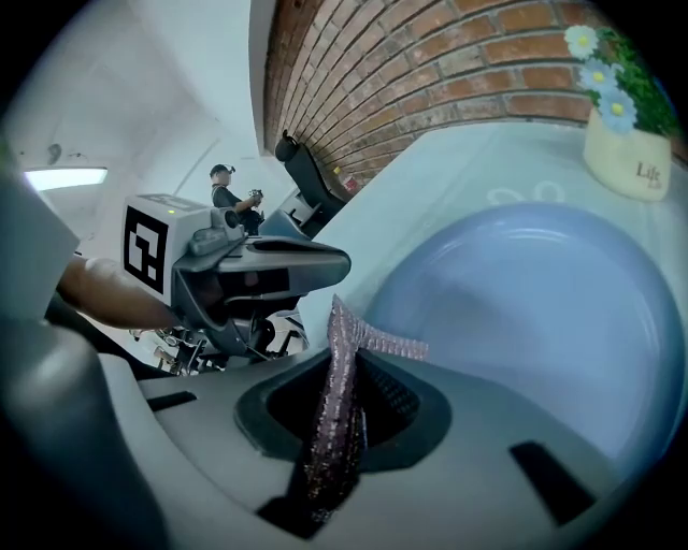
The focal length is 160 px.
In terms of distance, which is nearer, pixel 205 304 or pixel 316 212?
pixel 205 304

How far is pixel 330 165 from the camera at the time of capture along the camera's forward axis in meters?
1.103

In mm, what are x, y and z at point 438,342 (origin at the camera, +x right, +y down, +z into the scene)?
(72, 55, 111)

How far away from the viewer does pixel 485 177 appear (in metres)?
0.167

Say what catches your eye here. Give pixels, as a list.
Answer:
- ceiling light (70, 177)

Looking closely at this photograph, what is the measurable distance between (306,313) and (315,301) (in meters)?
0.023

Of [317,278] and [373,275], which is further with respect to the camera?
[373,275]

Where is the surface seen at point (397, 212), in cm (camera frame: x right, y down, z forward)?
(8.3, -9.6, 24.9)

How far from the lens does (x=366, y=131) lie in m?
0.574

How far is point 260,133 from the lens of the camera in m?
1.270

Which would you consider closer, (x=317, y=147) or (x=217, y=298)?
(x=217, y=298)

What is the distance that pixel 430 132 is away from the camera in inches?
14.57

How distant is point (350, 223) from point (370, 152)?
0.603m

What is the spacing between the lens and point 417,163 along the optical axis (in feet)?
0.987

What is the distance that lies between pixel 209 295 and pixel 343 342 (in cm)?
10.4

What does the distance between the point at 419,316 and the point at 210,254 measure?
0.566ft

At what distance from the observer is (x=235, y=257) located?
10.9 cm

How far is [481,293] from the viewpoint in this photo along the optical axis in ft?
0.358
